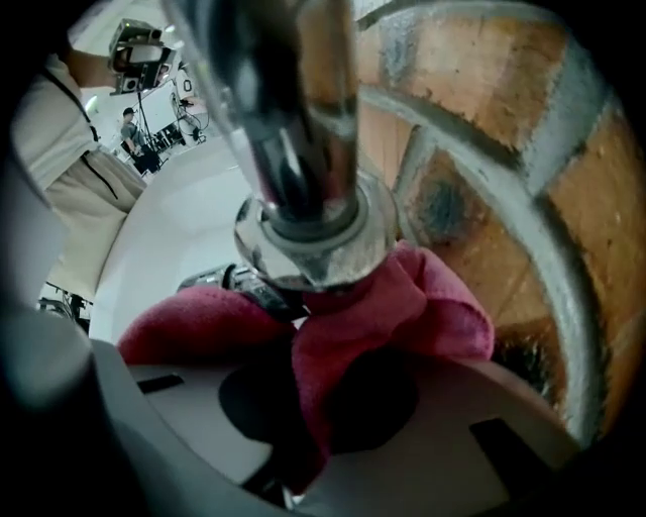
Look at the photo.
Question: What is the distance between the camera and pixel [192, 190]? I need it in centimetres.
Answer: approximately 39.7 cm

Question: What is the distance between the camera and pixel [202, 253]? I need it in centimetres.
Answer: approximately 41.6 cm

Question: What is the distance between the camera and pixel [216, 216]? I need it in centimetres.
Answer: approximately 40.8 cm

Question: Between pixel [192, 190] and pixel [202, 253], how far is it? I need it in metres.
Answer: approximately 0.223 m

